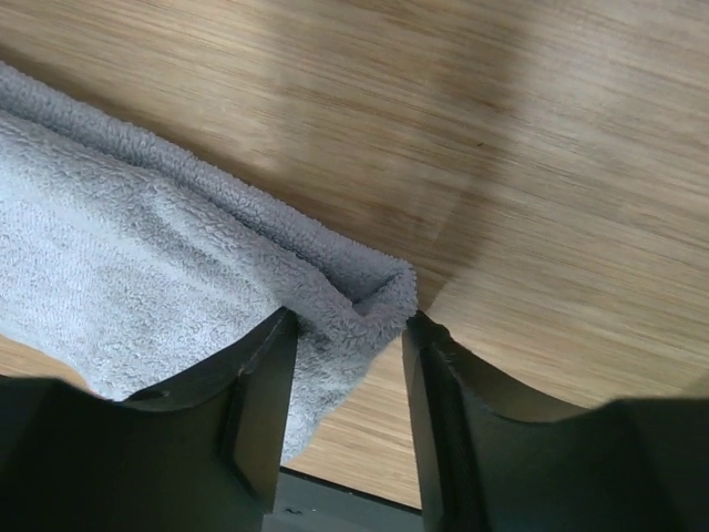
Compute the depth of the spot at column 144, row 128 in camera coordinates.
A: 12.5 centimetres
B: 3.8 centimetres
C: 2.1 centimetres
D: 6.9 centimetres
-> A: 12.5 centimetres
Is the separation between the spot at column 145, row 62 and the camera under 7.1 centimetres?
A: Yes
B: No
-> B: No
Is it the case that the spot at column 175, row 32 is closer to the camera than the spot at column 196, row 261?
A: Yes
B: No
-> A: Yes
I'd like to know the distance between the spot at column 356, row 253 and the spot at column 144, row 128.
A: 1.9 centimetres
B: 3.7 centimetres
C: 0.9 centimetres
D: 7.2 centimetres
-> D: 7.2 centimetres
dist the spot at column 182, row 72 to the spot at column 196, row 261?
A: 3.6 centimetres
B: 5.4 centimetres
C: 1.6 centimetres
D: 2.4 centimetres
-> B: 5.4 centimetres
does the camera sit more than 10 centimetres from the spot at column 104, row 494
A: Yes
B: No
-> B: No
